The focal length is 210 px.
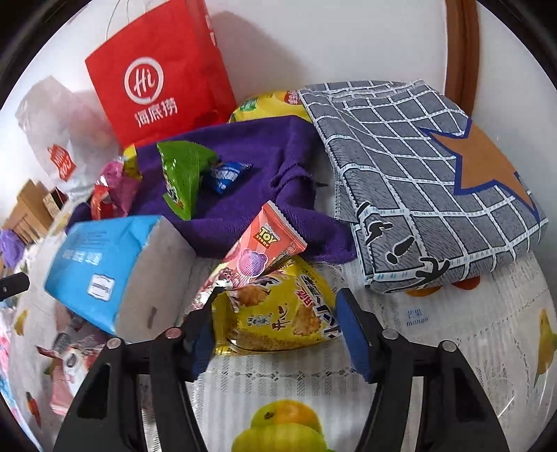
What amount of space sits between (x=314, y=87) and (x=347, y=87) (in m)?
0.054

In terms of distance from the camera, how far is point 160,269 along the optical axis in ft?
0.409

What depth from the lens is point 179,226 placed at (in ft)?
0.487

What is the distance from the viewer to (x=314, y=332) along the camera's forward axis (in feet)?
0.330

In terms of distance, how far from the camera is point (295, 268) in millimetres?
118

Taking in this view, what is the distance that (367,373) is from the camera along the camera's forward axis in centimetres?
6.0

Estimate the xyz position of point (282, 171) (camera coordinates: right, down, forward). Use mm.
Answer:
(0, -52, 168)

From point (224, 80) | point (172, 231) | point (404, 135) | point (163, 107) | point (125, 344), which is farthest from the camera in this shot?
point (224, 80)

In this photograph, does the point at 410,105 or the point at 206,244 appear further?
the point at 410,105

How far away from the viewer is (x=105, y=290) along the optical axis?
92 mm

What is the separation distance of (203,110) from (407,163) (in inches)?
11.24

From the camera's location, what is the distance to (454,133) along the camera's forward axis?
7.88 inches

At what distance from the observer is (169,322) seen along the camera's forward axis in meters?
0.128

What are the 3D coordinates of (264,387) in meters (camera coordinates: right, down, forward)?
(-0.011, 0.089, 0.104)

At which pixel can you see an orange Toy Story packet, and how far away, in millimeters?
(265,247), 125 millimeters

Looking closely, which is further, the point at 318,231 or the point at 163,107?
the point at 163,107

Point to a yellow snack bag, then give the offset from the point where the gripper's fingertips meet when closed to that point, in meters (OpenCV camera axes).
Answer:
(279, 313), offset (-0.003, 0.000, -0.030)

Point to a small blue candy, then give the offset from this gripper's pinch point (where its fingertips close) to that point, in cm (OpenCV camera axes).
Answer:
(226, 174), offset (-6.0, -10.2, 8.6)

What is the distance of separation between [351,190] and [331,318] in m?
0.084

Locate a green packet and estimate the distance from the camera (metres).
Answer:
[183,174], 0.188 metres

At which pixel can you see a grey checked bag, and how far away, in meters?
[418, 174], 0.166 meters

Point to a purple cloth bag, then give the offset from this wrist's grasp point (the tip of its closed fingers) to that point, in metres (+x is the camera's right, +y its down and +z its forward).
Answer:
(244, 146), offset (-0.055, -0.161, 0.147)

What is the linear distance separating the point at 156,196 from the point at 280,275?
0.222m
